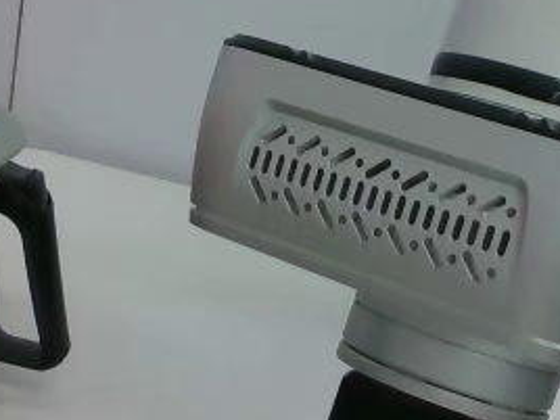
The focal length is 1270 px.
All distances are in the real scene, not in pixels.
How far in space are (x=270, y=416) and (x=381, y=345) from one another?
310 millimetres

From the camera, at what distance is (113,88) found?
914 mm

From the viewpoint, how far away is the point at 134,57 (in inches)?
35.62

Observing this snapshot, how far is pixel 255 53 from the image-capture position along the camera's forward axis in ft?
1.042

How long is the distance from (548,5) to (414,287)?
3.12 inches

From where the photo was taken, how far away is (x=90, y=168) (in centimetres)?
91.4

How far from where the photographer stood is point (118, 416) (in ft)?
1.922

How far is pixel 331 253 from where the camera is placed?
31.1cm

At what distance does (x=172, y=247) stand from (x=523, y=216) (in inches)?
20.63

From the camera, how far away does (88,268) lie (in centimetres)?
74.3

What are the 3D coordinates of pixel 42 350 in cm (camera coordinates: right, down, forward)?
(-10.7, 6.3, 57.3)

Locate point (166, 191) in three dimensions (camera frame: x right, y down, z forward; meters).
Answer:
(-0.080, -0.013, 0.895)

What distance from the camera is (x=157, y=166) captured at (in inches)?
36.49

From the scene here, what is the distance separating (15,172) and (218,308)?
211mm

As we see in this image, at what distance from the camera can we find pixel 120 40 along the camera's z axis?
2.962ft

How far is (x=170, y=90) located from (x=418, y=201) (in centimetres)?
62.4

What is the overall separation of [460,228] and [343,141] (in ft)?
0.115

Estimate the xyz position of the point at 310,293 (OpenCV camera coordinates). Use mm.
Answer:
(18, 51, 771)
